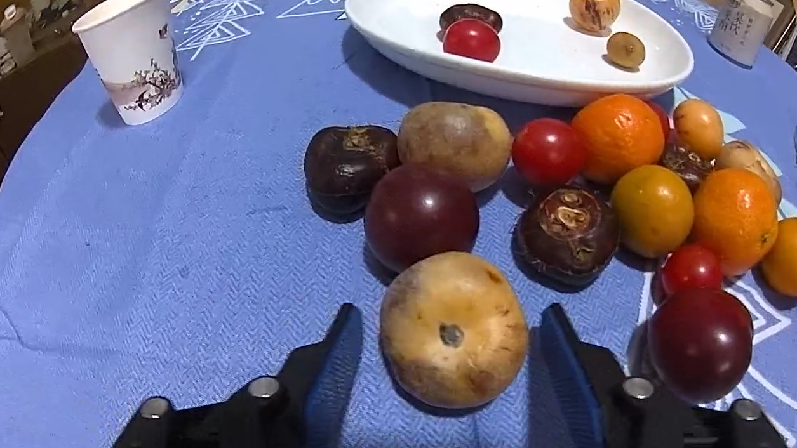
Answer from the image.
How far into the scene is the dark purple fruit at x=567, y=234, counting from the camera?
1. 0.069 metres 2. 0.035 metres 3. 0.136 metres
3. 0.136 metres

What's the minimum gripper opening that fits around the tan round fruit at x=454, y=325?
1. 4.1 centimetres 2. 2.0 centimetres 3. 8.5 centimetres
1. 4.1 centimetres

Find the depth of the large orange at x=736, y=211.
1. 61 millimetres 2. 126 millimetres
2. 126 millimetres

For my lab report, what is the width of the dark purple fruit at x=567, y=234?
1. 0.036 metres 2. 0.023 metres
1. 0.036 metres

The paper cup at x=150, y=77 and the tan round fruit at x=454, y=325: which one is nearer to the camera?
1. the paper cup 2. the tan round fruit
2. the tan round fruit

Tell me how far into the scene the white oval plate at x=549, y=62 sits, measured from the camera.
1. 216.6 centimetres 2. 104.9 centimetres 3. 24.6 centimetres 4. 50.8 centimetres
3. 24.6 centimetres

